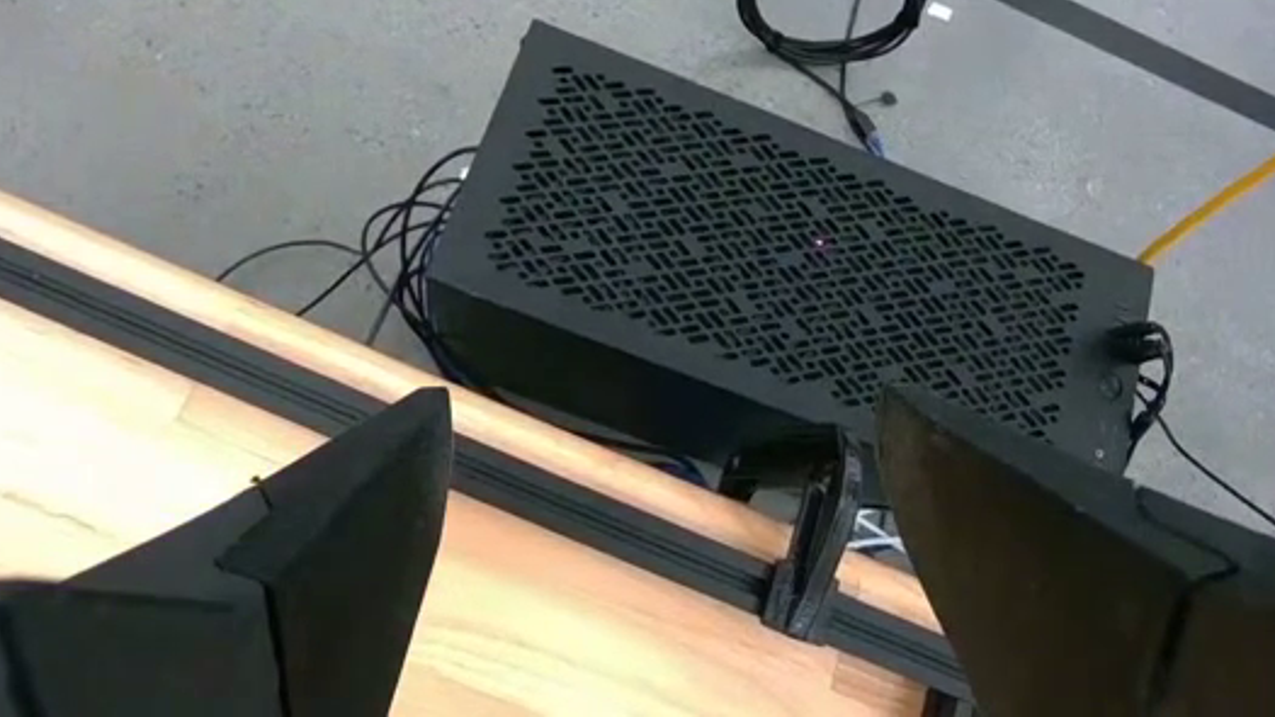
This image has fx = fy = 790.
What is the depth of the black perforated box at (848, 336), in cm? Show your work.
Physical span: about 59.6 cm
Endpoints: (464, 182), (1123, 446)
Span in pixels = sqrt((1123 - 464)^2 + (446 - 182)^2) = 710 px
Distance = focal length * physical span / span in pixels = 790 * 59.6 / 710 = 66.3 cm
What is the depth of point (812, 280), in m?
0.655
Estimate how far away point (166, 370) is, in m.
0.302
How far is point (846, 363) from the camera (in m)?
0.643
